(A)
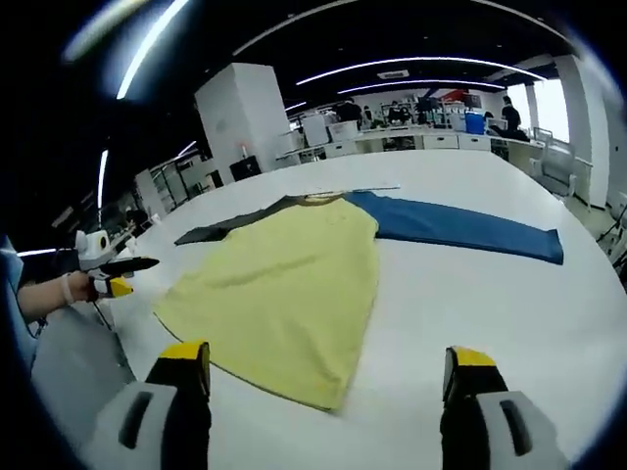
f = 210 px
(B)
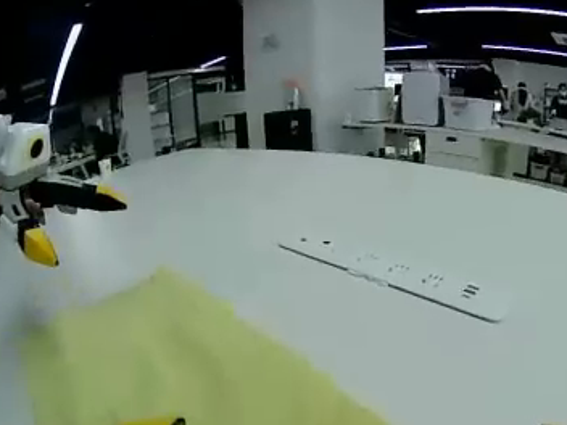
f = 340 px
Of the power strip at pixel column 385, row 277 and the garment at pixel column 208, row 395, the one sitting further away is the power strip.
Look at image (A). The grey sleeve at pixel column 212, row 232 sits 490 mm from the camera.
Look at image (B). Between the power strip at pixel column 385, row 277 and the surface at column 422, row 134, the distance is 2019 mm.
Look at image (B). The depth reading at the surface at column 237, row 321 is 294 mm.
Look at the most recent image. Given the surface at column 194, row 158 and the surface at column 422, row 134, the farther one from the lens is the surface at column 422, row 134.
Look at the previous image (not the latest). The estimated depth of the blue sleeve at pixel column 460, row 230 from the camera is 245 mm.
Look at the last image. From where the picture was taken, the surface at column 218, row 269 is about 408 mm away.
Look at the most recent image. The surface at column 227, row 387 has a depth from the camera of 216 mm.
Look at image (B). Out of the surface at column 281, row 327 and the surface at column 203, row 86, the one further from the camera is the surface at column 203, row 86.
